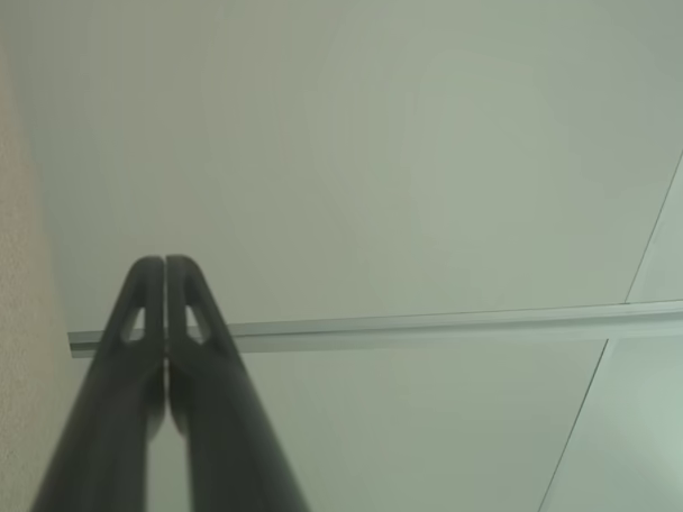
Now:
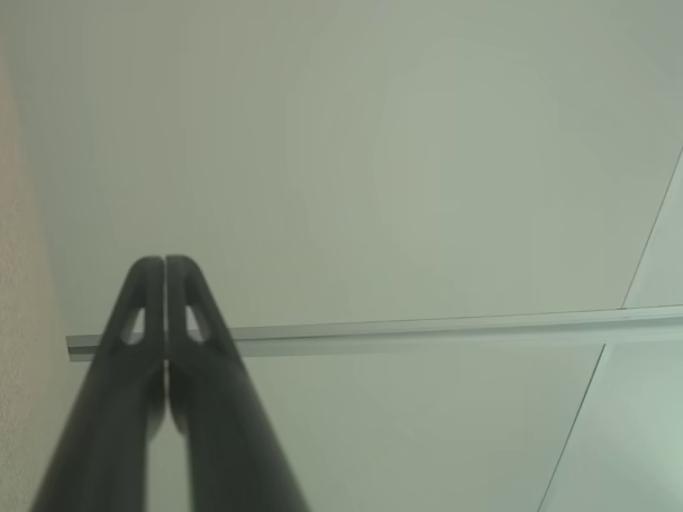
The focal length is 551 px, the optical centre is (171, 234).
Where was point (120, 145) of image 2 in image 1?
[121, 141]
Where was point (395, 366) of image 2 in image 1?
[398, 362]
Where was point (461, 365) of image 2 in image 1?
[463, 360]
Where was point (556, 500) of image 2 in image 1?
[558, 495]
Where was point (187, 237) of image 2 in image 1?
[188, 233]
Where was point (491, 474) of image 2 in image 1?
[493, 469]
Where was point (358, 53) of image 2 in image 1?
[360, 47]
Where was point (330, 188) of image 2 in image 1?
[332, 183]
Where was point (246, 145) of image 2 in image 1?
[248, 140]
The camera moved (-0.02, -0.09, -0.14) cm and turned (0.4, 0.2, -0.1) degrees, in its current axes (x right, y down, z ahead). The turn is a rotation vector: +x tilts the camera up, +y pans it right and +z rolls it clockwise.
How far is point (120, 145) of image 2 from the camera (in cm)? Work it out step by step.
In image 1: (121, 141)
Lens distortion: small
With the camera's turn undone = (121, 141) rotated by (-0.4, -0.2, 0.1) degrees = (119, 145)
Shift in x = 119 - 120 = -1 px, too small to triangulate
Depth by eye ~ 80.1 cm
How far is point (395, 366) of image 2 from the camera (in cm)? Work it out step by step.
In image 1: (398, 362)
Lens distortion: small
With the camera's turn undone = (398, 362) rotated by (-0.4, -0.2, 0.1) degrees = (396, 366)
Shift in x = 396 - 395 = 1 px, too small to triangulate
Depth by eye ~ 97.4 cm
